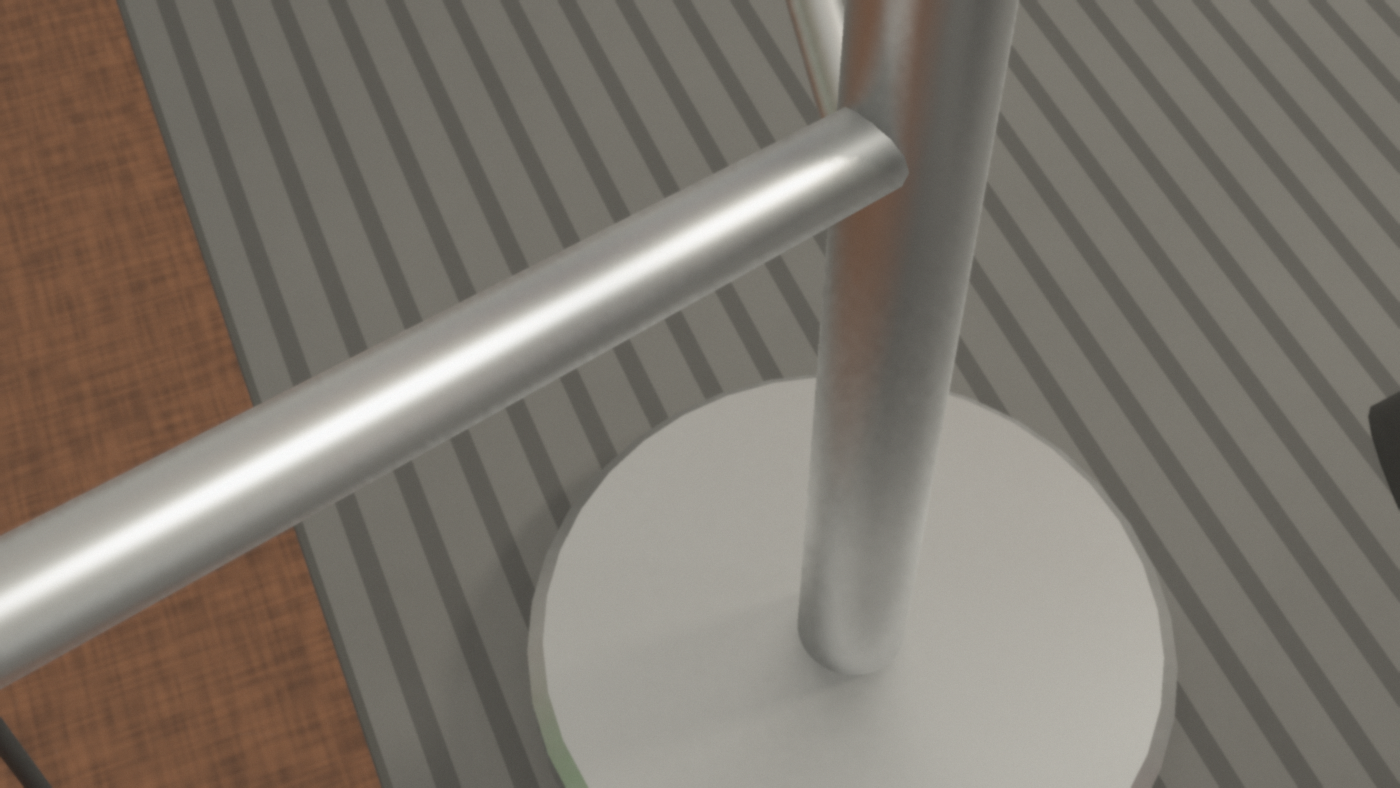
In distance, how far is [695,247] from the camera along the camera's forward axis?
195 mm

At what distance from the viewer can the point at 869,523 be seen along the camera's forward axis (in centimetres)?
28.0

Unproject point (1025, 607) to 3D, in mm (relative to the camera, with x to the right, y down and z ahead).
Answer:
(59, 38, 329)

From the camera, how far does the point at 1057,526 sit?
1.113 ft

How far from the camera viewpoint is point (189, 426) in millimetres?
1247

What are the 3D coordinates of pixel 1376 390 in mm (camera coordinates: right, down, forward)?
(138, -1, 374)

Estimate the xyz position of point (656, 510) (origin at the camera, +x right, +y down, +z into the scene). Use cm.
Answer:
(-0.8, 2.2, 34.2)

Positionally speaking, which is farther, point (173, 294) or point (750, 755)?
point (173, 294)

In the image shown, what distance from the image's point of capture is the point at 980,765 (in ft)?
1.023

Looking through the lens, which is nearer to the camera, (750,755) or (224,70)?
(750,755)

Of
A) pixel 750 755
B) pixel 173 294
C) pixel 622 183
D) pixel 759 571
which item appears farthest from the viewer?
pixel 173 294

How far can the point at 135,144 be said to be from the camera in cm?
140.0

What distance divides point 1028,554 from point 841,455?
0.081 meters

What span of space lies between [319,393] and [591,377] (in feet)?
0.679

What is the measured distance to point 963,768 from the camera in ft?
1.022

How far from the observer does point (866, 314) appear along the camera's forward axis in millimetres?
240

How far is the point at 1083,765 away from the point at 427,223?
0.184 m

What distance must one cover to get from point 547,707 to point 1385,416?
154 millimetres

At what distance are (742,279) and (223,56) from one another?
14.0 cm

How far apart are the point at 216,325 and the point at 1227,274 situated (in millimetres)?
1015

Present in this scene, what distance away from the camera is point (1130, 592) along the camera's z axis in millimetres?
331

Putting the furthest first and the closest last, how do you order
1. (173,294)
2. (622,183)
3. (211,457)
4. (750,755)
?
(173,294), (622,183), (750,755), (211,457)
